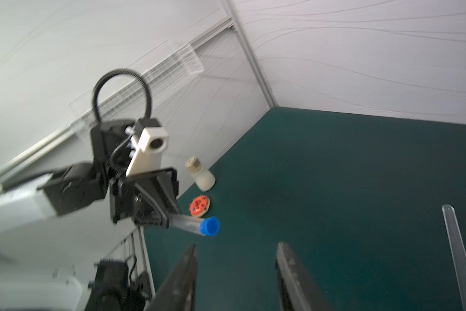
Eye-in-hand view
What lateral correction lines the TCP up with the blue stopper at pixel x=210, y=224?
[A] left 2.6 cm
[B] right 2.6 cm

[A] left 2.6 cm

The blue stopper at pixel x=210, y=224: how far in front of the fingers, along the direction the hand points?
[A] 2.0 cm
[B] 8.6 cm
[C] 0.9 cm
[D] 4.1 cm

[B] 8.6 cm

